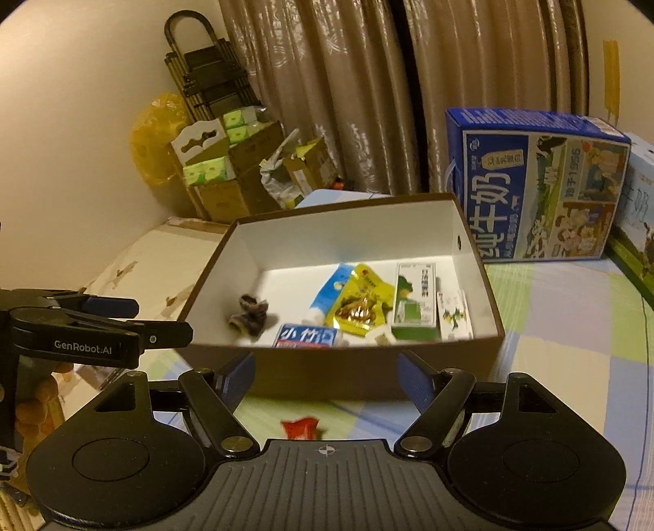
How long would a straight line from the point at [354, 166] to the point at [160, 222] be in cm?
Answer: 122
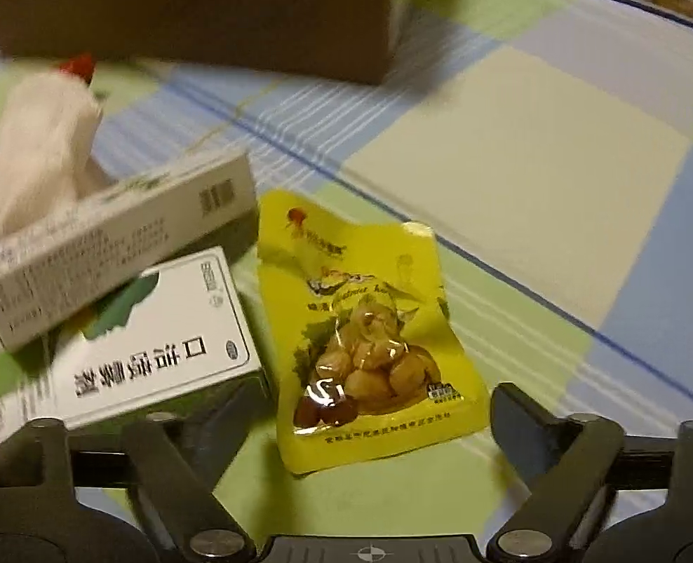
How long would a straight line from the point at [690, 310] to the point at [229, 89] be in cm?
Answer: 28
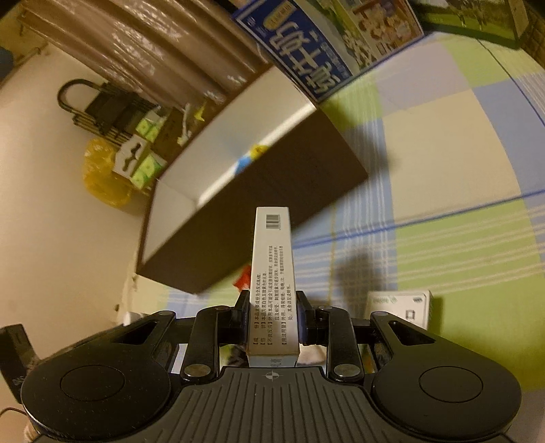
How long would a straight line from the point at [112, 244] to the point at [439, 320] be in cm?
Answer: 188
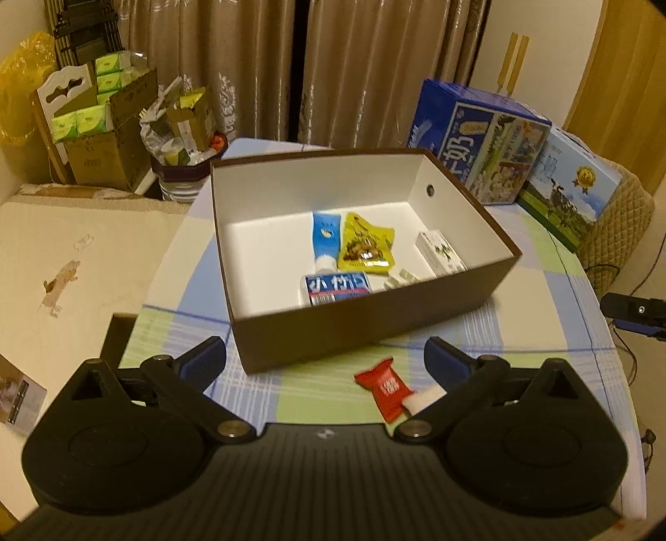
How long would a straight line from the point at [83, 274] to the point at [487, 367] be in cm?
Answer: 94
